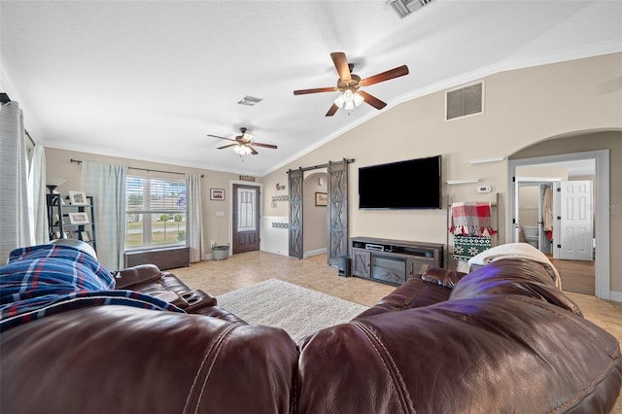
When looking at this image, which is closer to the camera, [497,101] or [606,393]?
[606,393]

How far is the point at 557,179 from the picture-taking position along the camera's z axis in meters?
5.56

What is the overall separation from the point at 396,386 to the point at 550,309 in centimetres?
59

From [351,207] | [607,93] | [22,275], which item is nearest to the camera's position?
[22,275]

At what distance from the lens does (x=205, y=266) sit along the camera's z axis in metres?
5.14

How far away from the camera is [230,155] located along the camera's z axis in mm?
5504

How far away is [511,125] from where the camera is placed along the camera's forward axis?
10.3 ft

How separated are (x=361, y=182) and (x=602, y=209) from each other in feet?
10.9

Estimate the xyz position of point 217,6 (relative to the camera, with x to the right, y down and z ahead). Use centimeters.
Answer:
(-78, -167, 192)

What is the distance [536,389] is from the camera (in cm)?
46

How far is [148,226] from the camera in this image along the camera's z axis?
508 centimetres

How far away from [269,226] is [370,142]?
380 cm

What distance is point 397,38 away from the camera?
2.57 meters

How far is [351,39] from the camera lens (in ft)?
8.21

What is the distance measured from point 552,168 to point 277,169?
22.6 ft

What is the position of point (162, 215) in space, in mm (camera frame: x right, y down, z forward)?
(-3390, 189, 5285)

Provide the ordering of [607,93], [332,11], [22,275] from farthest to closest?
[607,93] > [332,11] > [22,275]

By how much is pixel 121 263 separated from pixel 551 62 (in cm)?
752

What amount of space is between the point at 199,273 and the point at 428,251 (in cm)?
420

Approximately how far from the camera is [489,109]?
10.8 feet

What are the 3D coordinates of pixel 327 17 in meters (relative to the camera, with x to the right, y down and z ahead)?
(0.15, -1.79, 2.18)

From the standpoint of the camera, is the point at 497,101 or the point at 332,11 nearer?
the point at 332,11

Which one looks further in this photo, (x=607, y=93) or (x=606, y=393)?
(x=607, y=93)
